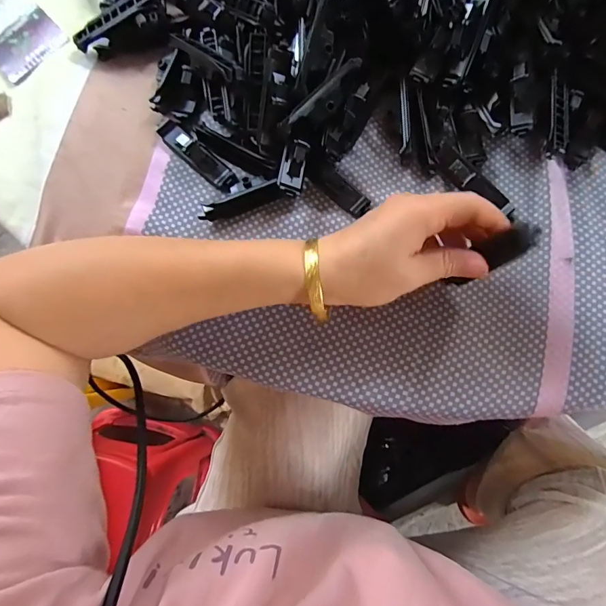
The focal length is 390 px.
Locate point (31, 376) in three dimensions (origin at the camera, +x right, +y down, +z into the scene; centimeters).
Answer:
(-14.7, 3.9, 23.6)

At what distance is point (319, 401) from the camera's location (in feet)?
1.092

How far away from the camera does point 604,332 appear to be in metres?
0.266

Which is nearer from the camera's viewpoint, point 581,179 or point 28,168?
point 581,179

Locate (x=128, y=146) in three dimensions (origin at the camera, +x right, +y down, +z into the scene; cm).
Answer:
(-13.7, -12.7, 32.3)

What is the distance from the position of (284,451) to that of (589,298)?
0.270 metres

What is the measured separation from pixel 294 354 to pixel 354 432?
12.6 cm

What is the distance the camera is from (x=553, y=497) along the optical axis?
1.165ft

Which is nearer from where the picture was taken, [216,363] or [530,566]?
[216,363]

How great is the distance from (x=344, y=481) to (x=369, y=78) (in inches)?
14.38

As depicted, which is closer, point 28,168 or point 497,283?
point 497,283

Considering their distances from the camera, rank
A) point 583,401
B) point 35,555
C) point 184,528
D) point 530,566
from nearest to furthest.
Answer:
point 35,555, point 583,401, point 184,528, point 530,566

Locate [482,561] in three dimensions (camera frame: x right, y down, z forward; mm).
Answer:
(174, 245, 379)

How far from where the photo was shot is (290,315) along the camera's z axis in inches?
11.49

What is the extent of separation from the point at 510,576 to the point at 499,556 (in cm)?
2.6

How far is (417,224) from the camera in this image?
0.714 feet

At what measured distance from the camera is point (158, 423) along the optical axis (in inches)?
40.00

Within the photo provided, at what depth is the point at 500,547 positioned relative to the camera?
14.69 inches

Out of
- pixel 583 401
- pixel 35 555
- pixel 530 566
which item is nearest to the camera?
pixel 35 555

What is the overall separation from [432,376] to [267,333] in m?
0.121

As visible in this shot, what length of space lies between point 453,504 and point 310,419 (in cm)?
48.5

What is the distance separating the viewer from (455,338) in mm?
276

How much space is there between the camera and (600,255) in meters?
0.274
